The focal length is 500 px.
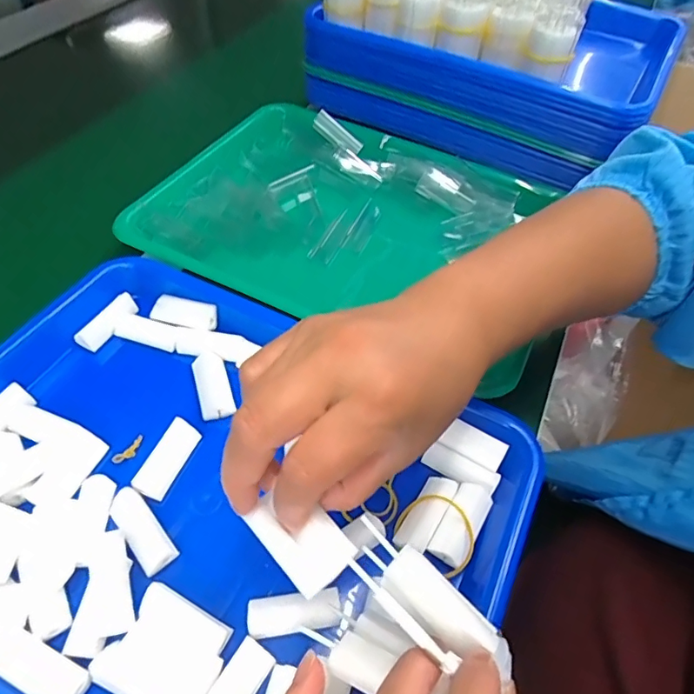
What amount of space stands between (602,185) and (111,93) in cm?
196.4

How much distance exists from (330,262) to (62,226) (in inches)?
47.91

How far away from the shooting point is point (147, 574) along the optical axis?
0.259m

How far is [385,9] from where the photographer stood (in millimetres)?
454

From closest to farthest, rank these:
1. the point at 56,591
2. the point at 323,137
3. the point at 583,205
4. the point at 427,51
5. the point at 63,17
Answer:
1. the point at 56,591
2. the point at 583,205
3. the point at 427,51
4. the point at 323,137
5. the point at 63,17

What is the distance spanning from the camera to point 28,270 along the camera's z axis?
137.1 centimetres

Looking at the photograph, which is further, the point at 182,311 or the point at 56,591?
the point at 182,311

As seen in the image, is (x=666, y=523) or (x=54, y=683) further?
(x=666, y=523)

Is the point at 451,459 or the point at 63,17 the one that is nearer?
the point at 451,459

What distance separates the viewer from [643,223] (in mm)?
271

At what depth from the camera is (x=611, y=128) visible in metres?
0.402

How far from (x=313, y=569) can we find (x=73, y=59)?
1.910 metres

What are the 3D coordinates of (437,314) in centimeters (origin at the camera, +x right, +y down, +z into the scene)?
(4.0, -1.5, 22.3)

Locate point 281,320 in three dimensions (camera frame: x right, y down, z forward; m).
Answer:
(-0.046, -0.018, 0.346)

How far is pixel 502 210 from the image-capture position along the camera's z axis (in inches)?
17.89

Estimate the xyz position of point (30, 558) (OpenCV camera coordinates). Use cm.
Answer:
(-16.2, 10.8, 25.5)

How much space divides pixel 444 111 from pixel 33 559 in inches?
18.01

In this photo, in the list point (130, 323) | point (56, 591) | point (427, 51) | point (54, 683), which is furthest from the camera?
point (427, 51)

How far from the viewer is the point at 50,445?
0.293 m

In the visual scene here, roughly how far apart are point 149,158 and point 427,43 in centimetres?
96.1

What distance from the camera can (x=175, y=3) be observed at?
1545mm

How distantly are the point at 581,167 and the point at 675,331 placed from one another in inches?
7.79

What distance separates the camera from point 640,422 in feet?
2.580
